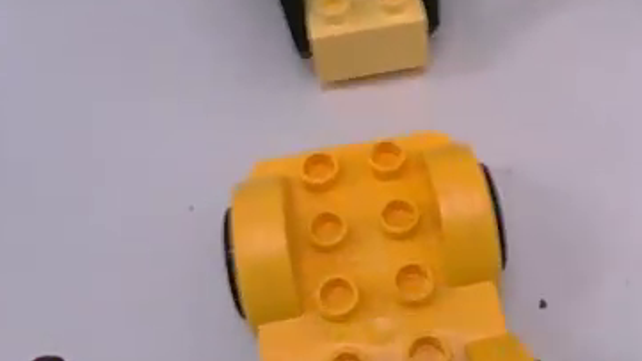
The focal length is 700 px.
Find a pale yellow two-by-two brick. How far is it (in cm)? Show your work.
Pixel: (370, 50)
Opposite edges: (306, 19), (422, 0)
Span in the image = sqrt((422 - 306)^2 + (19 - 0)^2) = 118 px
True span ≈ 3.3 cm
Depth = focal length * true span / span in the image = 700 * 3.3 / 118 = 19.6 cm
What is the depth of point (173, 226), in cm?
18.3
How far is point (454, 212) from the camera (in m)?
0.15
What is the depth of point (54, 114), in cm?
20.5
